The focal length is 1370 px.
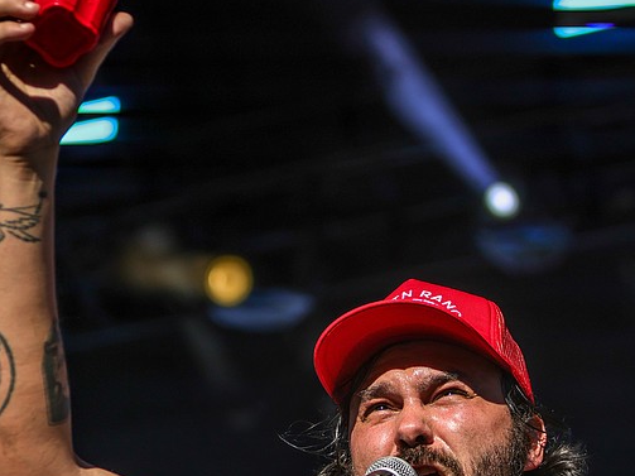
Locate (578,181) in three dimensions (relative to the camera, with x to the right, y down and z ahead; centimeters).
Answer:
(125, -27, 651)

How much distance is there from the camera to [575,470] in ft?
9.47

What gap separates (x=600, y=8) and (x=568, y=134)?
2.32 feet

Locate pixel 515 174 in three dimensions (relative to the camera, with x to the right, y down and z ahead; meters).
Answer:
(0.93, -0.30, 6.43)

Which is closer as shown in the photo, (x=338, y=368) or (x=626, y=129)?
(x=338, y=368)

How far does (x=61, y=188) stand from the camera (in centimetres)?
709

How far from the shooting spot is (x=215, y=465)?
8.66m

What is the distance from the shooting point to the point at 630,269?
7507mm

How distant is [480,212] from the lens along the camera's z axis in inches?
252

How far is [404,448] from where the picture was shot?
7.69 feet

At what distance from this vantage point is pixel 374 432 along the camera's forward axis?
7.98ft

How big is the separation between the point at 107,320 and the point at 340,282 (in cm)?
123

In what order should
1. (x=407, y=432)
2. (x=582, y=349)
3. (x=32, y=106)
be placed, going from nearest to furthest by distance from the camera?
(x=32, y=106) < (x=407, y=432) < (x=582, y=349)

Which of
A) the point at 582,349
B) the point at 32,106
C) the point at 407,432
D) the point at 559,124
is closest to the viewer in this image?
the point at 32,106

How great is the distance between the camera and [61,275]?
23.4 ft

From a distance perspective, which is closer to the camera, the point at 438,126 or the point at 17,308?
the point at 17,308

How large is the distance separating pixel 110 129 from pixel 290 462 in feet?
9.08

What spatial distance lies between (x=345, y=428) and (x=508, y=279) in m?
4.84

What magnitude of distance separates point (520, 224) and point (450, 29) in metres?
0.95

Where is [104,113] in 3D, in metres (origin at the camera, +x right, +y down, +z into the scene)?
(-1.02, -0.60, 6.64)

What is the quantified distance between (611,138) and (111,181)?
8.31 ft

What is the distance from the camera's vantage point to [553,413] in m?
2.98

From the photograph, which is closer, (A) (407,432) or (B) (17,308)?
(B) (17,308)
